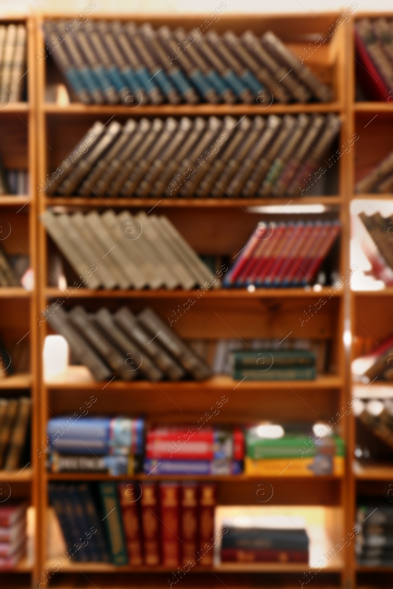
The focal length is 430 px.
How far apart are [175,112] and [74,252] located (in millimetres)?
663

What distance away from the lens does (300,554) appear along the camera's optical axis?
169 centimetres

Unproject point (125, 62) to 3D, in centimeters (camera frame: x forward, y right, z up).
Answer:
(165, -27, 88)

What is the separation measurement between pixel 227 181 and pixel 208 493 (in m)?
1.19

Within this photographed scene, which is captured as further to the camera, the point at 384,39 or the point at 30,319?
the point at 30,319

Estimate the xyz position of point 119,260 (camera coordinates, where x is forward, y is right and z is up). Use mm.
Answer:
(1645, -293, 130)

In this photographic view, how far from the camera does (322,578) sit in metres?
1.76

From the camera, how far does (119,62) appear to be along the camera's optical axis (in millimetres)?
1643

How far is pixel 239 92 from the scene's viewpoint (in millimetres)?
1657

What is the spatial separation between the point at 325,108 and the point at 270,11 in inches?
24.2

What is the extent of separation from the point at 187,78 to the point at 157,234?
0.62m

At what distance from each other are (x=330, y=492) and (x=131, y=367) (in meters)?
1.06

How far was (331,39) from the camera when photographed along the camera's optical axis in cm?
185

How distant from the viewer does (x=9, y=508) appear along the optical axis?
1.73m

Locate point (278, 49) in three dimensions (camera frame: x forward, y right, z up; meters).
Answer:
(1.61, 0.30, 0.91)

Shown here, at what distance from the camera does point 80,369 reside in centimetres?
186

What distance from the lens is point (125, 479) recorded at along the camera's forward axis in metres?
1.68

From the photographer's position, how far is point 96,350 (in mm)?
1660

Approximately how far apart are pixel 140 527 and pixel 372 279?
134 centimetres
